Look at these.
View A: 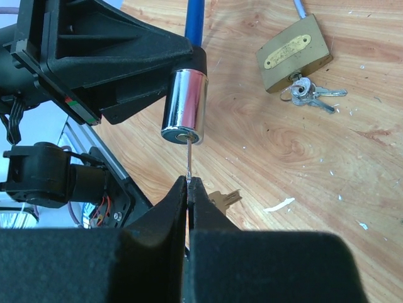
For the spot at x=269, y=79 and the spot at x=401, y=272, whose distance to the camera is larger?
The spot at x=269, y=79
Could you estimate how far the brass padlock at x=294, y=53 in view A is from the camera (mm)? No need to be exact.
254 mm
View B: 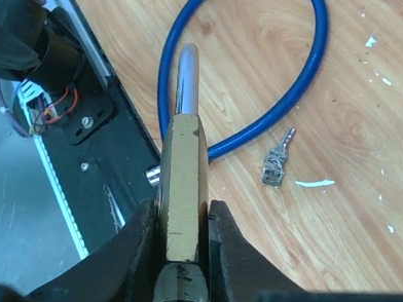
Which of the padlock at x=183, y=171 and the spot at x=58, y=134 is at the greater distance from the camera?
The spot at x=58, y=134
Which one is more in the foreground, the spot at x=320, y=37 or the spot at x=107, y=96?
The spot at x=320, y=37
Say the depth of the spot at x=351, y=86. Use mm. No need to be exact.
390 mm
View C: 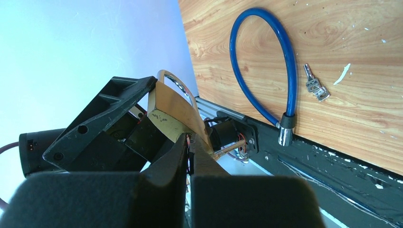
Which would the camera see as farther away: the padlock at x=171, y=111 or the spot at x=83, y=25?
The spot at x=83, y=25
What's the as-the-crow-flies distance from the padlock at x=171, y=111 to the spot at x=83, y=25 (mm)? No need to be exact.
663 mm
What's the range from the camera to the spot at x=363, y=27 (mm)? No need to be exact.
213 mm
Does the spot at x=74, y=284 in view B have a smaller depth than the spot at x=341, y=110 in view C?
Yes
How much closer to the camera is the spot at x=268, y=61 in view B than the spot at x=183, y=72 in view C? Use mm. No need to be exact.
350 mm
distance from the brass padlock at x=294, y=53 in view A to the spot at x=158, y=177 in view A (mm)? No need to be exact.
241 mm
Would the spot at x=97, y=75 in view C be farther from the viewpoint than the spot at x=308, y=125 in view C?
Yes
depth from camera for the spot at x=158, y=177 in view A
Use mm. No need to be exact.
390 mm
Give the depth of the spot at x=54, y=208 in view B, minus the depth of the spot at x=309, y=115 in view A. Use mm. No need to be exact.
257 mm
